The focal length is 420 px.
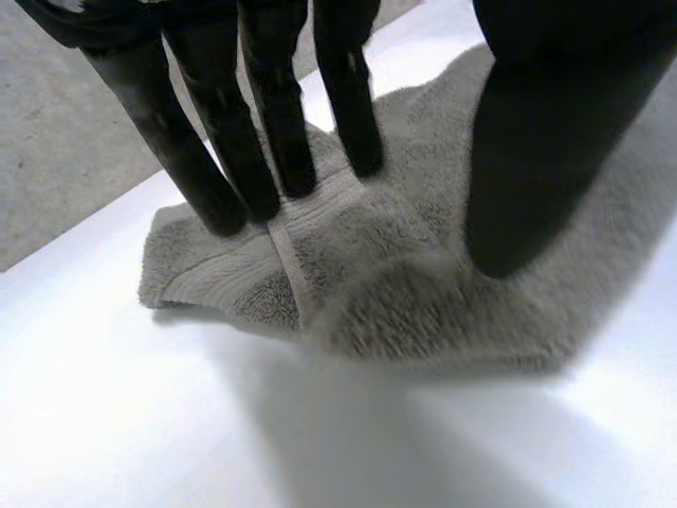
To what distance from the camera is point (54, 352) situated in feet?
1.05

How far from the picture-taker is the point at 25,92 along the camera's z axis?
528 mm

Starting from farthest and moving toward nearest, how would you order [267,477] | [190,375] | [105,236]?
1. [105,236]
2. [190,375]
3. [267,477]

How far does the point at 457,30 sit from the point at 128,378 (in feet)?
1.82

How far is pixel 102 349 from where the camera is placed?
0.30 m

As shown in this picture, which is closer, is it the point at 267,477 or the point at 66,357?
the point at 267,477

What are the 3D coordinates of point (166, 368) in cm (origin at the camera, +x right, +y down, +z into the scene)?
(-10.9, 7.0, 26.1)

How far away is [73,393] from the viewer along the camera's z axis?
0.27m

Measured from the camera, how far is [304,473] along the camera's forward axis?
0.19 m

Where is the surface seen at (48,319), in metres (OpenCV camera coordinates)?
(-0.264, 0.056, 0.372)

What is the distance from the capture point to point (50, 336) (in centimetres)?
34.5

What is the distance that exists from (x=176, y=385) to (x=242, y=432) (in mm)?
63

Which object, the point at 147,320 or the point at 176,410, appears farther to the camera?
the point at 147,320

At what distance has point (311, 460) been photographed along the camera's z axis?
189mm

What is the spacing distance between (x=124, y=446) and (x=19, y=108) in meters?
0.51

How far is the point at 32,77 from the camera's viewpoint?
52.8 cm

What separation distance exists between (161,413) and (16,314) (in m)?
0.28
